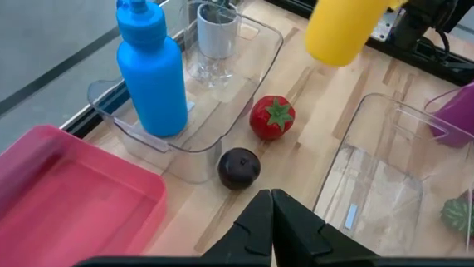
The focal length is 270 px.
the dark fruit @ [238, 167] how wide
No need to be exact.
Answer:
57 millimetres
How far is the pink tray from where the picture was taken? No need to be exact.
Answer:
344 millimetres
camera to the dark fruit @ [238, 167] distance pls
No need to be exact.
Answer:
346 millimetres
